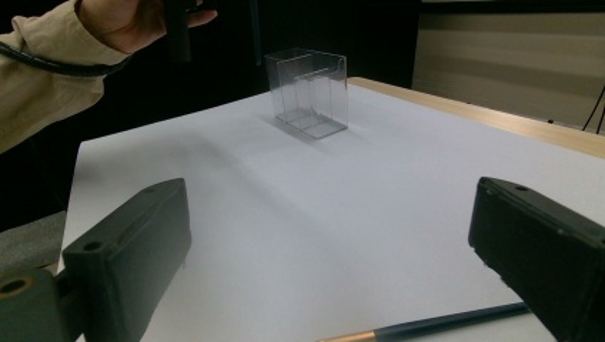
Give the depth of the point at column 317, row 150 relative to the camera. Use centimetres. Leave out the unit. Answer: 40.5
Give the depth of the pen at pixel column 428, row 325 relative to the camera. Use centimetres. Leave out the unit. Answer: 18.5
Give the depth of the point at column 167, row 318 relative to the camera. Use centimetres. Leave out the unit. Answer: 21.7
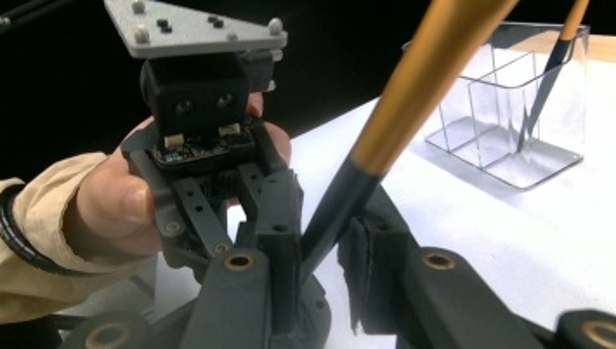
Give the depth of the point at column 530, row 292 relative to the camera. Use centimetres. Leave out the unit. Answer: 22.3
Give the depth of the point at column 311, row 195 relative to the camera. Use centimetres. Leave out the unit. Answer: 38.6
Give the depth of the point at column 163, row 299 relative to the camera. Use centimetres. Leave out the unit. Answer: 33.1
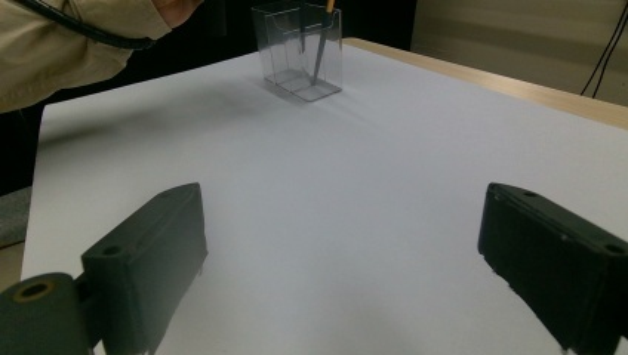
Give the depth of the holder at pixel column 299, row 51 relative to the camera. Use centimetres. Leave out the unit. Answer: 38.0
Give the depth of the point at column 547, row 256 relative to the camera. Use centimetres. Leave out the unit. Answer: 6.9
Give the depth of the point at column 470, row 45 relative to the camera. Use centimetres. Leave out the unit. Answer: 133.3
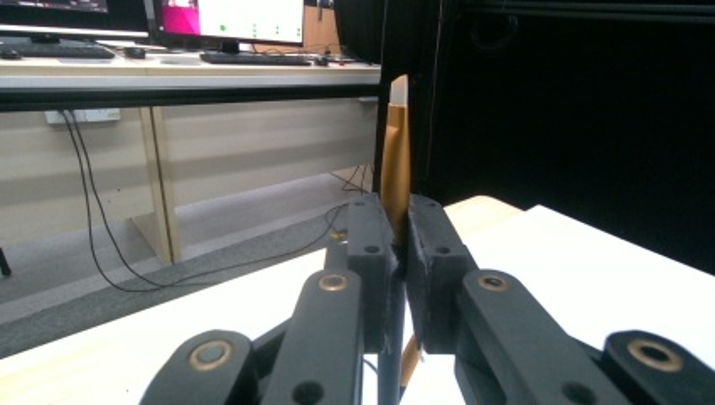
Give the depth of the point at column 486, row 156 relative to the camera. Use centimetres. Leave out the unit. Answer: 147.2
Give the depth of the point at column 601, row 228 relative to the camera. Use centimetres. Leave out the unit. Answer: 117.4
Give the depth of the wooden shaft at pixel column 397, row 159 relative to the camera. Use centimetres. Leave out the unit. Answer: 9.8
